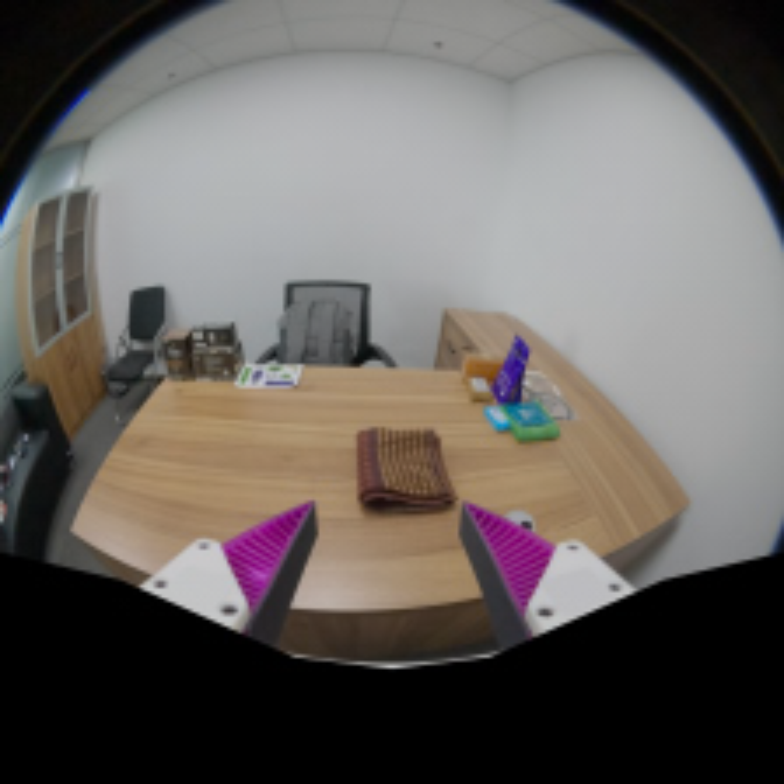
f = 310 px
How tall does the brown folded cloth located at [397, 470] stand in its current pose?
2.2 inches
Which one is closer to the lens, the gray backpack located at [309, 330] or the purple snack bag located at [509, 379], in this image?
The purple snack bag
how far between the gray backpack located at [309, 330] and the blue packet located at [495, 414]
34.2 inches
